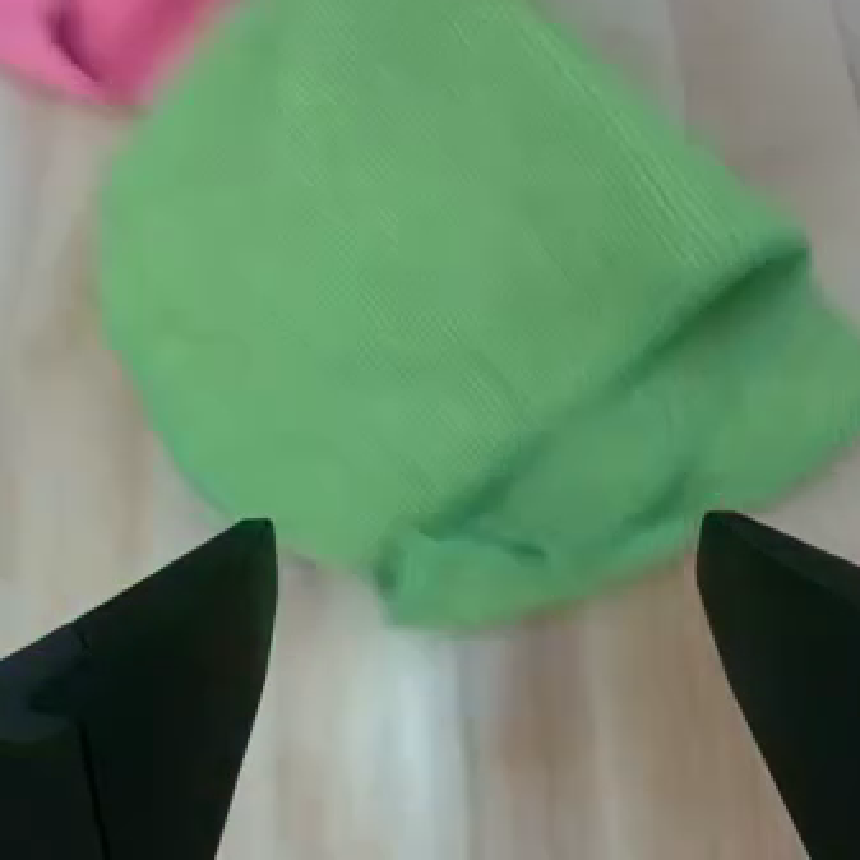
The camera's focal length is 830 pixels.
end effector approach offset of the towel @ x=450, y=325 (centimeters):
10
